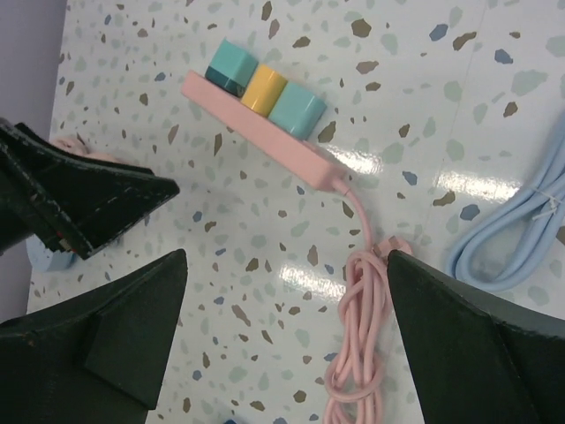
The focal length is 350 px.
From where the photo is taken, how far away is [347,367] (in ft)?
1.014

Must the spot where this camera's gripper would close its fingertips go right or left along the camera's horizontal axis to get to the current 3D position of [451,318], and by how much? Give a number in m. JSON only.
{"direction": "right", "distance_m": 0.044}

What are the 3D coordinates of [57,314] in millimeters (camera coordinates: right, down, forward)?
(-54, 23, 81)

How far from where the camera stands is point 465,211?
0.291 meters

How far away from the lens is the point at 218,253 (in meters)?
0.409

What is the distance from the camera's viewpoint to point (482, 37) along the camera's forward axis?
0.926ft

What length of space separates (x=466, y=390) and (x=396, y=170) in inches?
10.01

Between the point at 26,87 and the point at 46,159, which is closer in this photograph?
the point at 46,159

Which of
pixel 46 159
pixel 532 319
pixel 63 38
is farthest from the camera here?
pixel 63 38

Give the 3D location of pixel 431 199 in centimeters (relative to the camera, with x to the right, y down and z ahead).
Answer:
(12.4, -1.6, 30.3)

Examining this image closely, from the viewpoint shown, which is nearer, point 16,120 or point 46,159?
point 46,159

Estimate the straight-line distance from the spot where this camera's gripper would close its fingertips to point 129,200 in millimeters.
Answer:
160

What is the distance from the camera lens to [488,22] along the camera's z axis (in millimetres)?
280

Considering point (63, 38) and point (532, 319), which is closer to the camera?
point (532, 319)

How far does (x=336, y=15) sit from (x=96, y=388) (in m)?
0.363

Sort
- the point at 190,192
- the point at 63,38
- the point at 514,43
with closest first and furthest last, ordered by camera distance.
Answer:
the point at 514,43 → the point at 190,192 → the point at 63,38

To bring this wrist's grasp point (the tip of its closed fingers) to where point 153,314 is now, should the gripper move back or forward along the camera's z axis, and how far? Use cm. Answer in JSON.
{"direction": "back", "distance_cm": 3.6}

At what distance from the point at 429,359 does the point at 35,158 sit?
24.4 cm

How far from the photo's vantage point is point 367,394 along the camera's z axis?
29.8 cm

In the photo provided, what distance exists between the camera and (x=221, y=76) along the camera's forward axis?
0.368 m

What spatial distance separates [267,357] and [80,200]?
0.822 feet

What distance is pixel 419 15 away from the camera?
0.997ft

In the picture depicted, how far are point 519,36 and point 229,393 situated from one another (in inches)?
17.77

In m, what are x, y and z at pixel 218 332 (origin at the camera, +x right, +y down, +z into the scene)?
(-0.085, 0.137, 0.412)

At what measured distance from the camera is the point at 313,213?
1.159 feet

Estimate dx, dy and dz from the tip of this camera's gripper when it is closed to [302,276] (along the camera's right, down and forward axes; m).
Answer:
(0.015, 0.044, 0.211)

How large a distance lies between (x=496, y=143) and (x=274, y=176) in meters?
0.208
